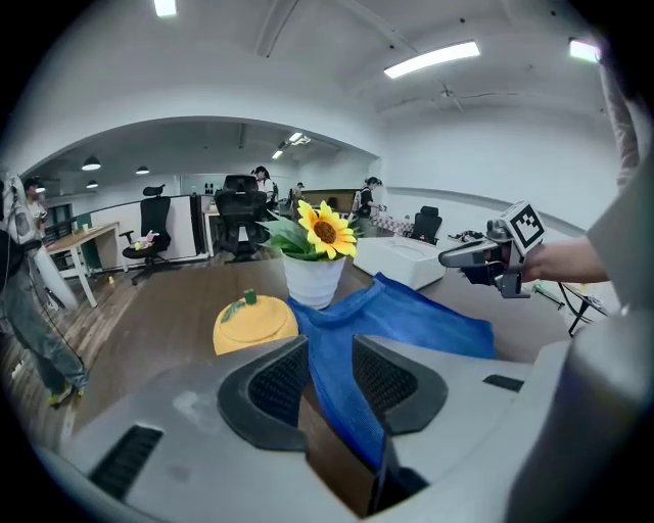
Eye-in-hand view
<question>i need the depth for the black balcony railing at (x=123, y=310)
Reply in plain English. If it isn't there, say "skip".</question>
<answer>skip</answer>
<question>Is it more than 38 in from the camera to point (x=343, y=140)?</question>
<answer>Yes.</answer>
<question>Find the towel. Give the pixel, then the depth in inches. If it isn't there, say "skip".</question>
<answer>(x=409, y=317), 9.8 in</answer>
